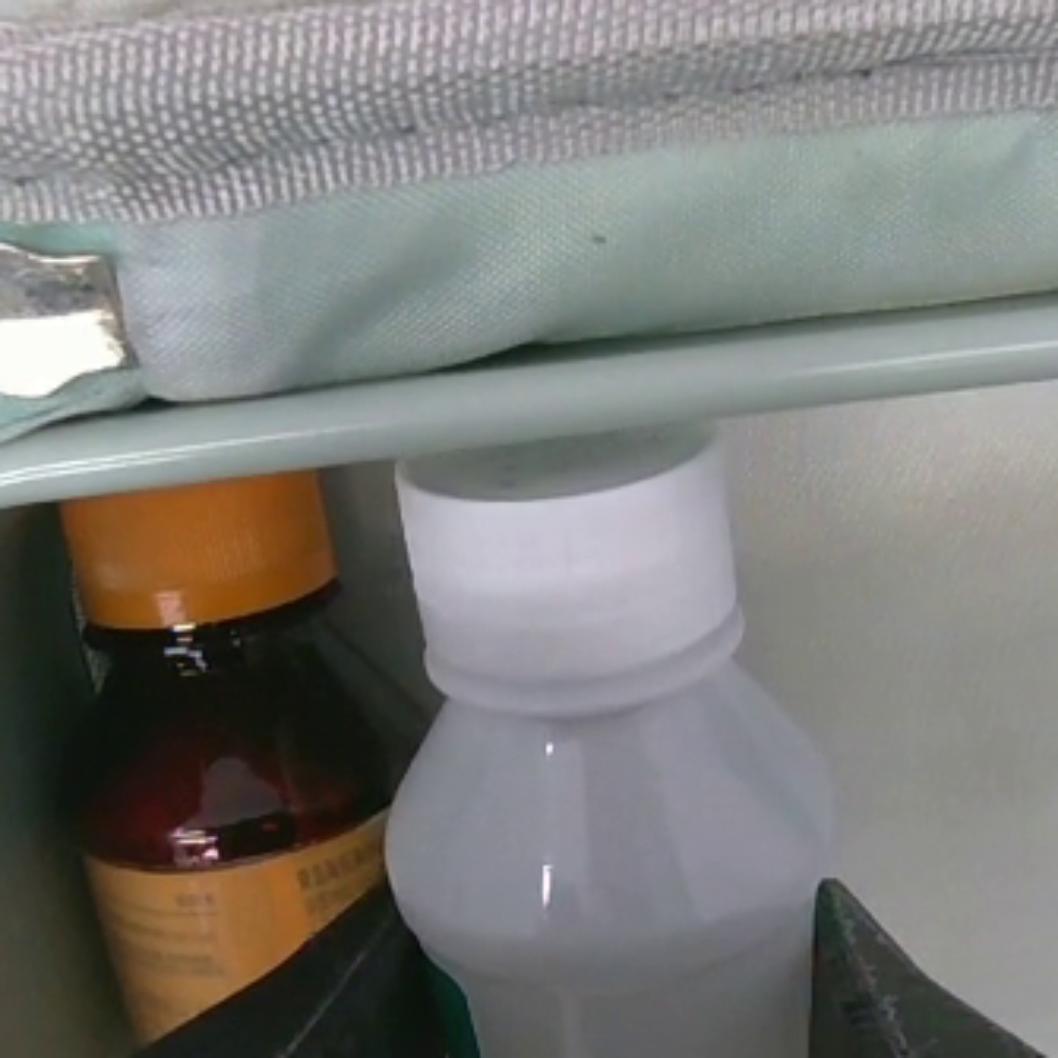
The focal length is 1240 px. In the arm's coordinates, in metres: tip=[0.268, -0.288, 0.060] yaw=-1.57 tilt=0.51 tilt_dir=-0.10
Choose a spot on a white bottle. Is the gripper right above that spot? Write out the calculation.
White bottle: at (611, 822)
Where the gripper would land: (622, 892)
Gap right in the picture ≈ -0.001 m
Gap up in the picture ≈ 0.023 m
Picture right, in the arm's axes = (cos(yaw), sin(yaw)) = (cos(-1.57), sin(-1.57)) = (0.001, -1.000)
Picture up, in the arm's axes = (-sin(yaw), cos(yaw)) = (1.000, 0.001)
Move = gap right * picture right + gap up * picture up = -0.001 * (0.001, -1.000) + 0.023 * (1.000, 0.001) = (0.023, 0.001) m
Goal = tip + move = (0.268, -0.288) + (0.023, 0.001) = (0.291, -0.287) m
Length of the move = sqrt(0.023^2 + 0.001^2) = 0.023 m
Lined up (within 0.02 m)? 0.023 >= 0.02, so no
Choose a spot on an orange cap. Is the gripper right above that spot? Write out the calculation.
Orange cap: at (187, 554)
Where the gripper would land: (622, 892)
Gap right in the picture ≈ -0.046 m
Gap up in the picture ≈ 0.042 m
Picture right, in the arm's axes = (cos(yaw), sin(yaw)) = (cos(-1.57), sin(-1.57)) = (0.001, -1.000)
Picture up, in the arm's axes = (-sin(yaw), cos(yaw)) = (1.000, 0.001)
Move = gap right * picture right + gap up * picture up = -0.046 * (0.001, -1.000) + 0.042 * (1.000, 0.001) = (0.042, 0.046) m
Goal = tip + move = (0.268, -0.288) + (0.042, 0.046) = (0.310, -0.242) m
Length of the move = sqrt(0.042^2 + 0.046^2) = 0.062 m
Lined up (within 0.02 m)? 0.062 >= 0.02, so no
